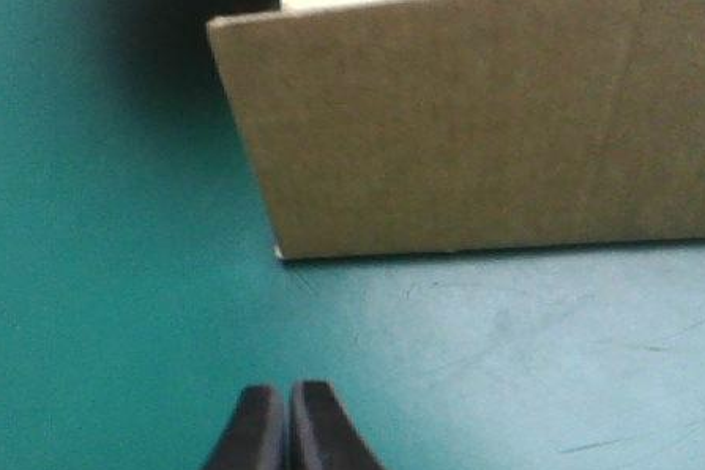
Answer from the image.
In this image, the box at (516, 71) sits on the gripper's right.
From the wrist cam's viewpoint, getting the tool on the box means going up.
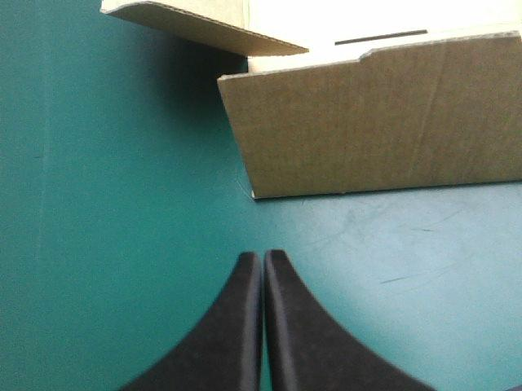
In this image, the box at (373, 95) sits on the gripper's right.
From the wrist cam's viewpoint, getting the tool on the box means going up.
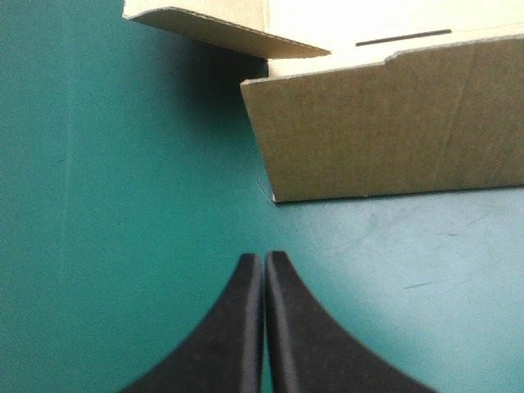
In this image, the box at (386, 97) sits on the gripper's right.
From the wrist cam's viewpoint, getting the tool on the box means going up.
